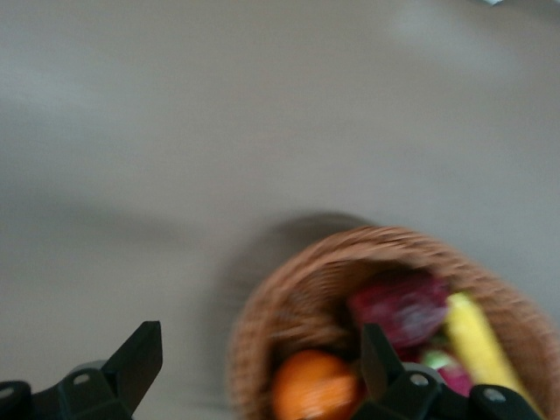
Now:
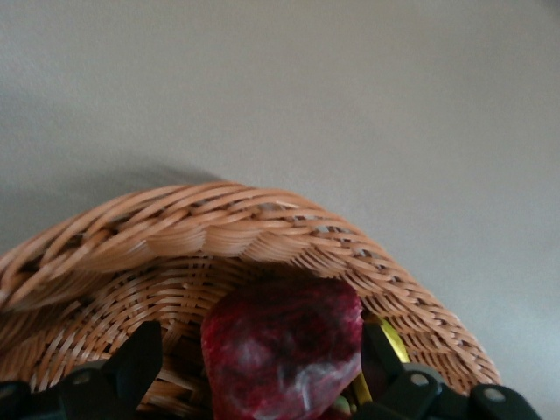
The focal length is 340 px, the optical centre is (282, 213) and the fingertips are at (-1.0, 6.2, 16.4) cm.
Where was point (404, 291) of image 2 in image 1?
[470, 272]
